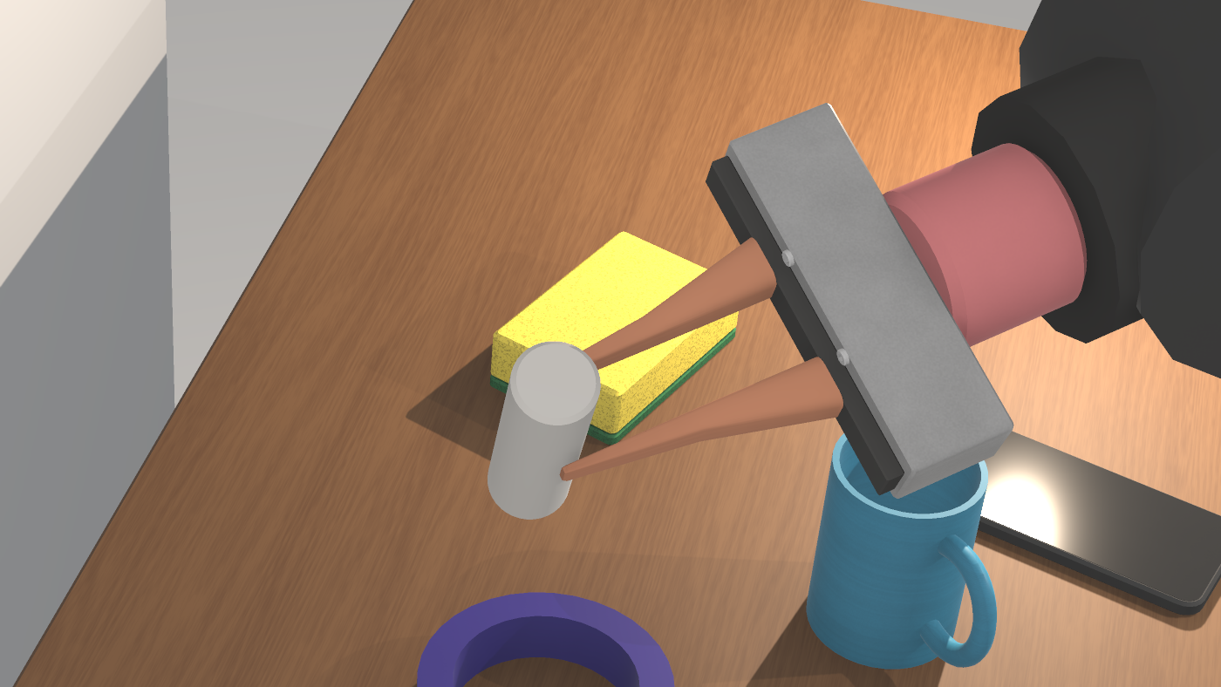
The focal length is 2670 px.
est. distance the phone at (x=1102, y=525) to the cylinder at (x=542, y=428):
55 centimetres
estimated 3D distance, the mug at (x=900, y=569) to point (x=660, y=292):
24 centimetres
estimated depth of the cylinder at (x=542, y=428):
72 centimetres
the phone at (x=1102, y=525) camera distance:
121 centimetres
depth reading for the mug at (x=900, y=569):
110 centimetres
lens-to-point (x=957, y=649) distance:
111 centimetres
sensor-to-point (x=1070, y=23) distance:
83 centimetres
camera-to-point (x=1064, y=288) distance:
79 centimetres
